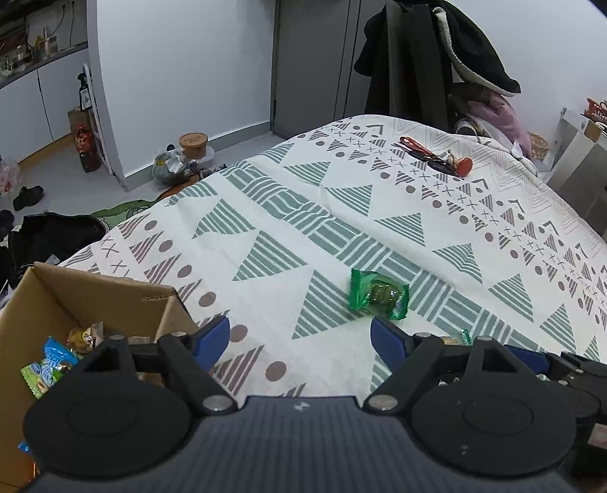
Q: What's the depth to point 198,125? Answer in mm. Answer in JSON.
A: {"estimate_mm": 1252}
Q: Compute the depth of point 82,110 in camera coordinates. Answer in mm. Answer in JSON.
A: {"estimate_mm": 990}
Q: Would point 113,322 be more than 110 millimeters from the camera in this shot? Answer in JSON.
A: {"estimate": true}
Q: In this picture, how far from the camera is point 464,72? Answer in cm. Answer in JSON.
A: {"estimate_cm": 55}
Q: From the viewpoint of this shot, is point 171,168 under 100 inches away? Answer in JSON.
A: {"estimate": true}
